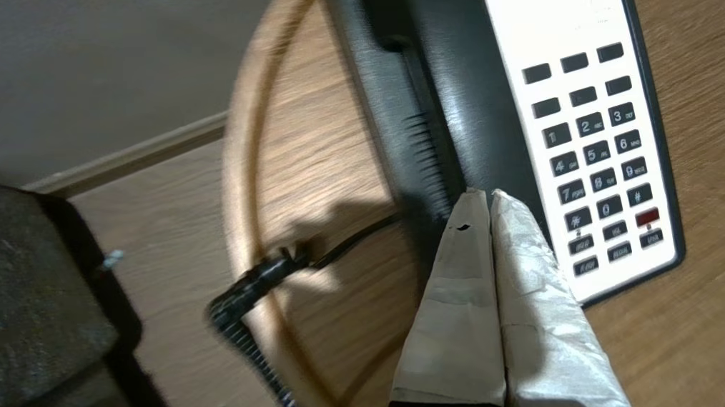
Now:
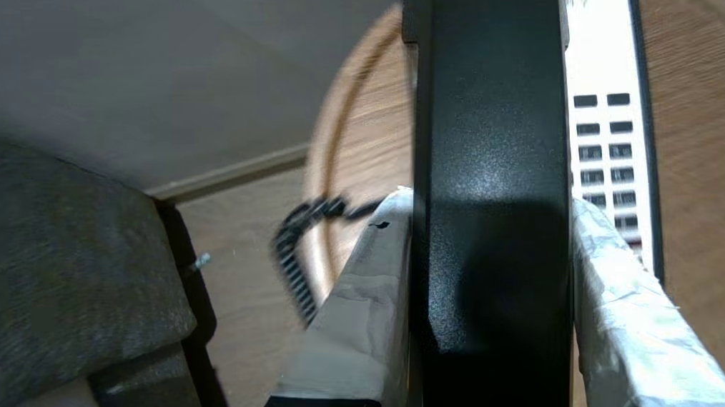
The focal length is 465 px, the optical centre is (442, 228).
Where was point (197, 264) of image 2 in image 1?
[107, 263]
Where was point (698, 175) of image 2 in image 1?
[680, 139]
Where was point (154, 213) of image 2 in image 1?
[38, 213]
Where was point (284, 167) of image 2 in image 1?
[197, 143]
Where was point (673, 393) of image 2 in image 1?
on the gripper
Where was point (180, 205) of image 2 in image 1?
[73, 198]
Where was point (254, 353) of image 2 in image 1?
[193, 352]
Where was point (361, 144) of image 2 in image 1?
[291, 140]
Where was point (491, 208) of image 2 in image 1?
moved
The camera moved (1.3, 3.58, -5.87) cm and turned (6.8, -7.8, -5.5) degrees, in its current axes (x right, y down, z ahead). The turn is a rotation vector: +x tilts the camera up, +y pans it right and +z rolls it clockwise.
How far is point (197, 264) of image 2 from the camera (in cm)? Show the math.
In image 1: (107, 263)
Lens distortion: small
Corrected for the turn = (107, 263) rotated by (-6.8, 7.8, 5.5) degrees = (188, 287)
Disparity in y = 287 - 264 = 23 px
Pixels from centre = 287 - 228 = 59 px
Depth = (focal length · move down - pixels from centre · move ahead) / disparity = (465 · 3.58 - 59 · (-5.87)) / 23 = (1664.7 - (-346.33)) / 23 = 2011.03 / 23 = 87.4 cm
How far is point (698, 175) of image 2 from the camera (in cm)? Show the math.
In image 1: (680, 139)
Lens distortion: small
Corrected for the turn = (680, 139) rotated by (-6.8, 7.8, 5.5) degrees = (768, 218)
Disparity in x = 768 - 698 = 70 px
Pixels from centre = 768 - 442 = 326 px
Depth = (focal length · move right - pixels from centre · move ahead) / disparity = (465 · 1.3 - 326 · (-5.87)) / 70 = (604.5 - (-1913.62)) / 70 = 2518.12 / 70 = 36.0 cm
